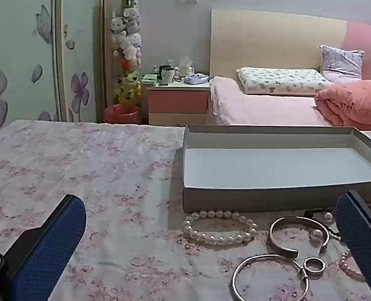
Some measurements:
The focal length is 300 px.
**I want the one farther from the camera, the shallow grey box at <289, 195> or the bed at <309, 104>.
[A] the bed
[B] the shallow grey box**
A

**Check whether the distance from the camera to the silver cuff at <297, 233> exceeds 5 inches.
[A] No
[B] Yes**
B

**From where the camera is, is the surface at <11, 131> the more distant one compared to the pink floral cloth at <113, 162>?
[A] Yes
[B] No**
A

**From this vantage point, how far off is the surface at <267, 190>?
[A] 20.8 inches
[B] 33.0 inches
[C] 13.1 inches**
C

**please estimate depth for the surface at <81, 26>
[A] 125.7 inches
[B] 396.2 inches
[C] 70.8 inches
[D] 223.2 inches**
C

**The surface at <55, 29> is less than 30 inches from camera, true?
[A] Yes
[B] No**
B

